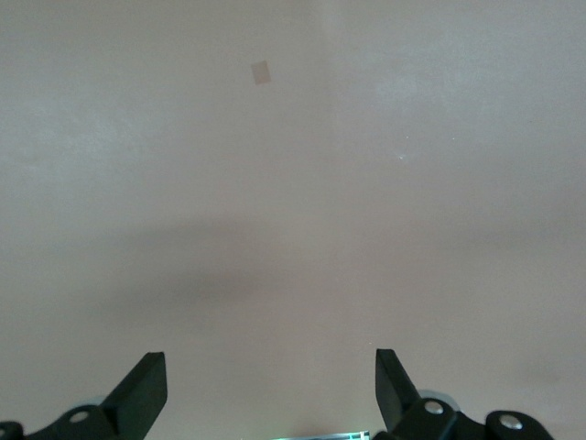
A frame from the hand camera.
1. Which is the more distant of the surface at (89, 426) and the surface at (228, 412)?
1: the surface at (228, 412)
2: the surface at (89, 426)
1: the surface at (228, 412)
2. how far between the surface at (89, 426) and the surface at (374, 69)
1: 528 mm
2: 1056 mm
1: 528 mm
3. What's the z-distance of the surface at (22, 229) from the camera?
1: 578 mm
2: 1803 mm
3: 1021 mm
1: 578 mm
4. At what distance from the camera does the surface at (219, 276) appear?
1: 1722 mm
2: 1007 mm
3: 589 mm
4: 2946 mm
3: 589 mm
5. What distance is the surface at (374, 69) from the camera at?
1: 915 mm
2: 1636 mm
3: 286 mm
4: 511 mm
4: 511 mm
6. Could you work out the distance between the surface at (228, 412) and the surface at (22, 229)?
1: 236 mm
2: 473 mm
2: 473 mm
